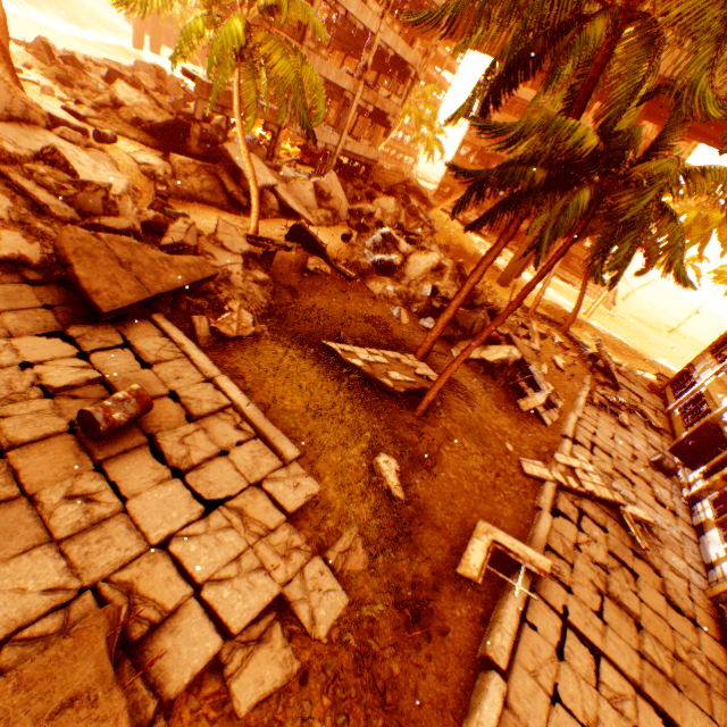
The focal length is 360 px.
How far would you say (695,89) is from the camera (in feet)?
18.2

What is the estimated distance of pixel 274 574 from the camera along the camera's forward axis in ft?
17.7

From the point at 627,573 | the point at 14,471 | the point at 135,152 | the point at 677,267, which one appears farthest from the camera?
the point at 135,152

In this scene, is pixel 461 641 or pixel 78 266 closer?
pixel 461 641

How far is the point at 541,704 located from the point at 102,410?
886 cm

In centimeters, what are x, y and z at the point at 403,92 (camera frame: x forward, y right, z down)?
(2530, 281, -1885)

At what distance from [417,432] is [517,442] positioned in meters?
4.63

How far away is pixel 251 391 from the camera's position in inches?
331

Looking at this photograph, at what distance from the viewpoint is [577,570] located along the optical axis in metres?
9.16

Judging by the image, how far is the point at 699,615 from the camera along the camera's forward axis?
9.81m

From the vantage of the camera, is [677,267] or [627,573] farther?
[627,573]

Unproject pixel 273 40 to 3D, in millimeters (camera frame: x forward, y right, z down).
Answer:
(11242, -2793, -9995)

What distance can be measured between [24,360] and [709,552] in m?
19.2

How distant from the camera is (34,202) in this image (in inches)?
353

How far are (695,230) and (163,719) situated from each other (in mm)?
42148

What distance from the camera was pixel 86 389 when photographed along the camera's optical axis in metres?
6.52

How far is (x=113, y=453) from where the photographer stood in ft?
19.0

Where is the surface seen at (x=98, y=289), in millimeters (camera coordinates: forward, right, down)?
(7617, -5558, -1559)

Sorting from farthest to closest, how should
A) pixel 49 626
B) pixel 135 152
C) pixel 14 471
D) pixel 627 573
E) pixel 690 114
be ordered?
pixel 135 152 → pixel 627 573 → pixel 690 114 → pixel 14 471 → pixel 49 626

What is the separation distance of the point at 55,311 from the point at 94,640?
6.74 m

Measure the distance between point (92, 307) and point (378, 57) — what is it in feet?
95.0

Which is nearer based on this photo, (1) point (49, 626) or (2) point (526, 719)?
(1) point (49, 626)

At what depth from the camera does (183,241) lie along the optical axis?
10.7 meters
